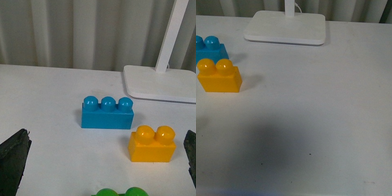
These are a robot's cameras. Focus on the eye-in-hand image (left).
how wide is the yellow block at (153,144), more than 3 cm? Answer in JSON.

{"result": true}

